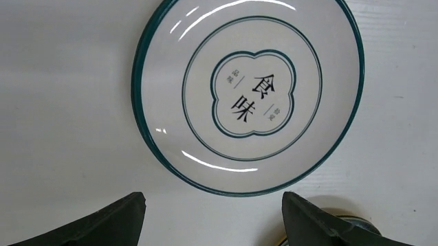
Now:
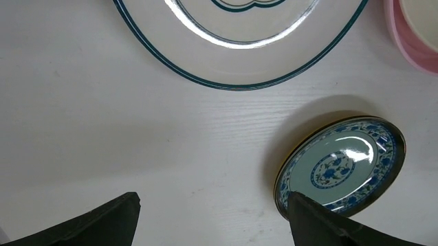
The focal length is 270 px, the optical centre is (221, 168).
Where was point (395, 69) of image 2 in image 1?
[372, 178]
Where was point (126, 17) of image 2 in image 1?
[151, 143]
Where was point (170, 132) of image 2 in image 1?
[175, 222]
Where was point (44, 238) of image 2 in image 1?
on the gripper
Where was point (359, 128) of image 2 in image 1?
hidden
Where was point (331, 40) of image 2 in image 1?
[316, 161]
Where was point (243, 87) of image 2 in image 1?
[241, 194]
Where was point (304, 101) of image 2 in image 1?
hidden
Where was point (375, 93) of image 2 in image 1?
[355, 196]
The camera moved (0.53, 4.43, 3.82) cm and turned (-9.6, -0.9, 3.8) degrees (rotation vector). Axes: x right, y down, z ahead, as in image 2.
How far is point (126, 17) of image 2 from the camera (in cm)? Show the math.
Match in image 1: (151, 143)
Lens distortion: small
Corrected for the turn = (151, 143) rotated by (9.6, 0.9, -3.8) degrees = (151, 101)
Shift in y = 101 - 17 = 84 px
Pixels from centre = 101 - 168 = -67 px
Depth = (focal length * move down - pixels from centre * move ahead) / shift = (270 * 4.43 - (-67) * 3.82) / 84 = (1196.1 - (-255.94)) / 84 = 1452.04 / 84 = 17.3 cm
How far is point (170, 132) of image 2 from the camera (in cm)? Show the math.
Match in image 1: (175, 222)
Lens distortion: small
Corrected for the turn = (175, 222) rotated by (9.6, 0.9, -3.8) degrees = (182, 179)
Shift in y = 179 - 132 = 47 px
Pixels from centre = 179 - 168 = 11 px
Depth = (focal length * move down - pixels from centre * move ahead) / shift = (270 * 4.43 - 11 * 3.82) / 47 = (1196.1 - 42.02) / 47 = 1154.08 / 47 = 24.6 cm
